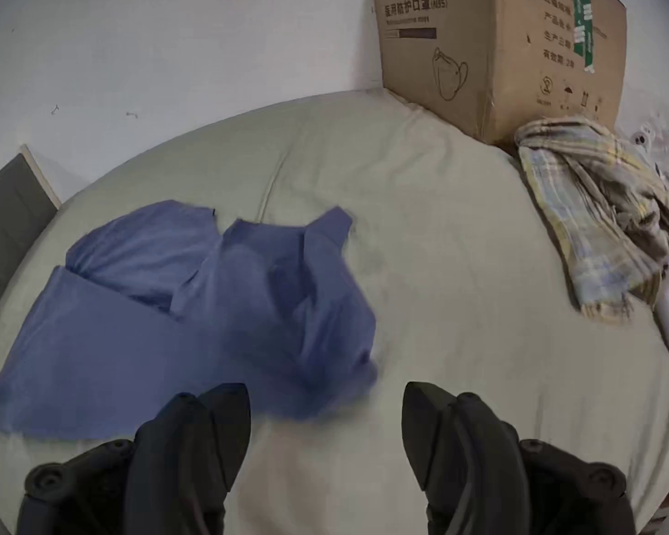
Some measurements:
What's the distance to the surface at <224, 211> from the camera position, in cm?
33.4 centimetres
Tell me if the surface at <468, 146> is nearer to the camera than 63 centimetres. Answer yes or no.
yes
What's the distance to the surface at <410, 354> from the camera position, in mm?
180 millimetres
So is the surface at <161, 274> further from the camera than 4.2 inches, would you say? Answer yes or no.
yes
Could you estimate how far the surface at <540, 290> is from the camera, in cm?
19.8 centimetres
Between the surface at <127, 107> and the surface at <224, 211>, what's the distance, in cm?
84.0 centimetres
